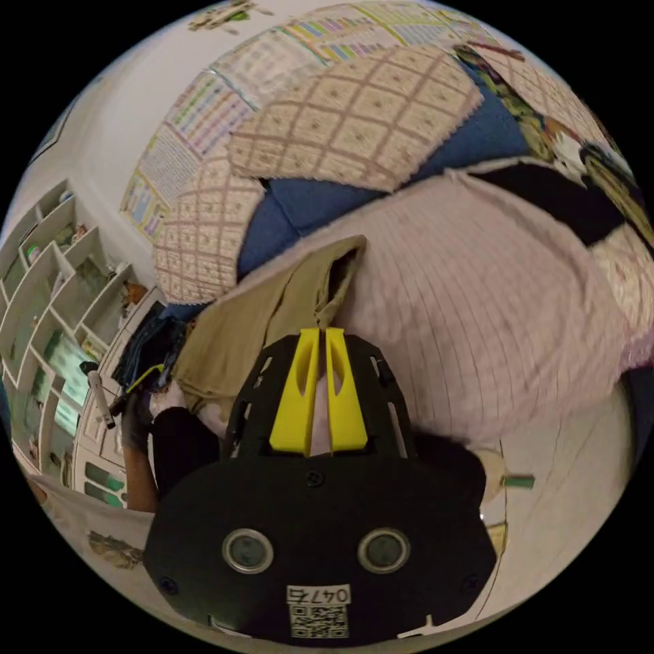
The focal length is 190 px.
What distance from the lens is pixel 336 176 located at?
63.9 cm

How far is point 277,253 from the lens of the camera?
0.970 m

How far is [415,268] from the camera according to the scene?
1.216 feet

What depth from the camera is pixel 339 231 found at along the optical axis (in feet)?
2.312

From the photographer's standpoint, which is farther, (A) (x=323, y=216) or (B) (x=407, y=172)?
(A) (x=323, y=216)

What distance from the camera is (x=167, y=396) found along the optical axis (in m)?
0.828

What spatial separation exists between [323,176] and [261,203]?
38.1 centimetres

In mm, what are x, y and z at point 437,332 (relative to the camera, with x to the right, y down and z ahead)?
(171, 2, 272)

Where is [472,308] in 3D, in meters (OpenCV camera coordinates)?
(0.232, -0.035, 0.255)

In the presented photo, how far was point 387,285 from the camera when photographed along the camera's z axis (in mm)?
385

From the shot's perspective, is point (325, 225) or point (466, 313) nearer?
point (466, 313)

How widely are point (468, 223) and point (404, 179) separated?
0.433 m

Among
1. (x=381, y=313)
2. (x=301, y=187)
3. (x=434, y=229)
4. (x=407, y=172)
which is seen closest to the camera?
(x=381, y=313)

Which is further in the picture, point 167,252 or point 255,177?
point 167,252

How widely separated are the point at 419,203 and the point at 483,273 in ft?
1.384

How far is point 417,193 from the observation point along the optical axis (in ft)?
1.894

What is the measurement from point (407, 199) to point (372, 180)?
0.555 ft

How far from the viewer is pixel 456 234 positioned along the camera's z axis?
1.184ft

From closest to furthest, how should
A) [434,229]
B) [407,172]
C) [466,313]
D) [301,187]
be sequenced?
1. [466,313]
2. [434,229]
3. [407,172]
4. [301,187]

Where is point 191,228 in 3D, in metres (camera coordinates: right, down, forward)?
(-0.864, -0.647, 0.925)

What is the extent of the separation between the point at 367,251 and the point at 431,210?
25.6 centimetres

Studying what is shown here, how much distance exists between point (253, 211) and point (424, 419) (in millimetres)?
1095

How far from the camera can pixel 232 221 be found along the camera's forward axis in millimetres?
862
